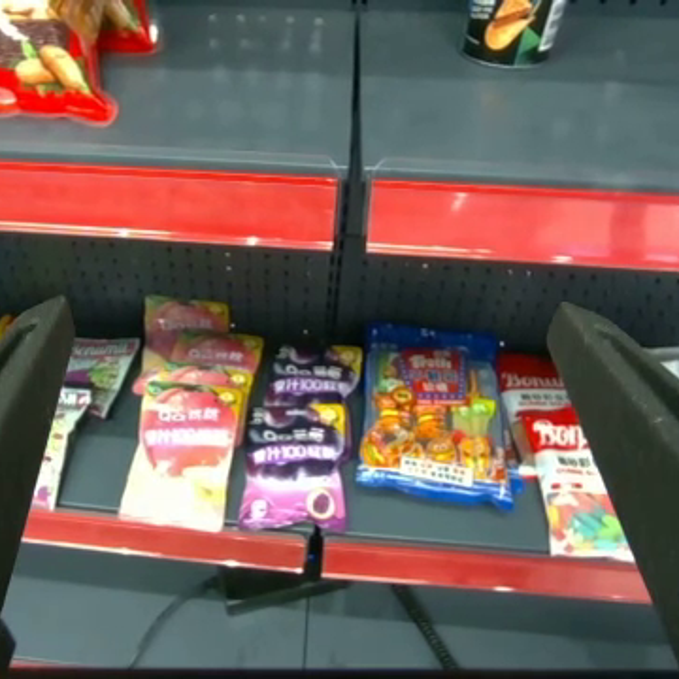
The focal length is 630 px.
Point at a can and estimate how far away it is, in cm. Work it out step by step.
Position in the image: (519, 48)
Edges: (466, 33), (555, 33)
Apparent size = 555 - 466 = 89 px
Actual size ~ 6.1 cm
Depth = focal length * actual size / apparent size = 630 * 6.1 / 89 = 43.2 cm
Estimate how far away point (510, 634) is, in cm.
91.4
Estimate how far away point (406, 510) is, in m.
0.640
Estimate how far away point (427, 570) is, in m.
0.624
